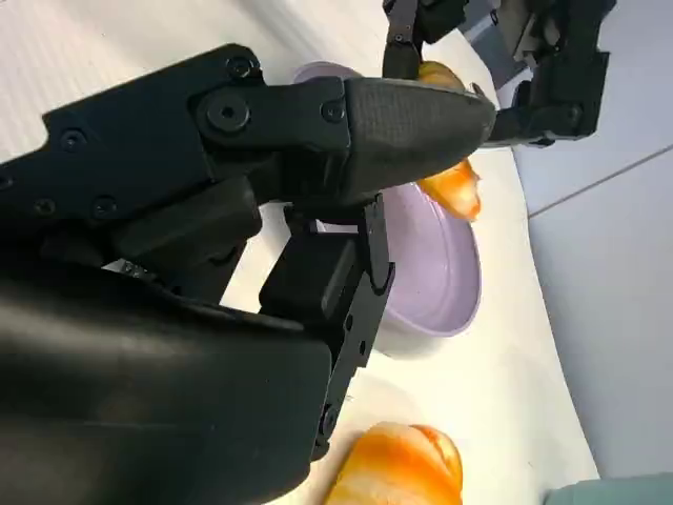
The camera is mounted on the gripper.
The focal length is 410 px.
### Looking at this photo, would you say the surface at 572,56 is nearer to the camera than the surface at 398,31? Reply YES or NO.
YES

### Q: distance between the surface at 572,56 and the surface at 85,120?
0.222 m

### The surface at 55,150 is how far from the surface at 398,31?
0.235 m

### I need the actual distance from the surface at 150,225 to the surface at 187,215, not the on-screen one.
0.006 m

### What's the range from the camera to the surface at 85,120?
0.063 m

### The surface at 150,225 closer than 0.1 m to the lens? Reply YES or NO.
YES

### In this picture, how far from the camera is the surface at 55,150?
0.061 m

